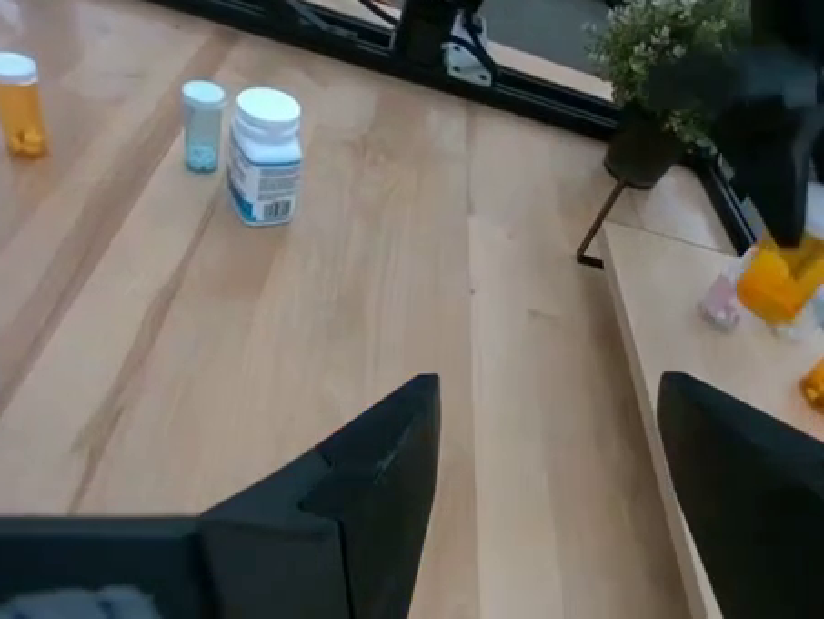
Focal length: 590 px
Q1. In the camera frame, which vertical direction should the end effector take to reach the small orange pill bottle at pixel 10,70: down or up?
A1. up

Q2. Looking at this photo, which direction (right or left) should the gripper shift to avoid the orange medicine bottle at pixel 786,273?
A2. left

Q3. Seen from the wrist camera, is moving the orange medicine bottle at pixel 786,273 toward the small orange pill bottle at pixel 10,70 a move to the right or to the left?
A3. left

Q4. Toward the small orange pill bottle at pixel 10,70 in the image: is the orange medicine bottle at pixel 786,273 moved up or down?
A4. up

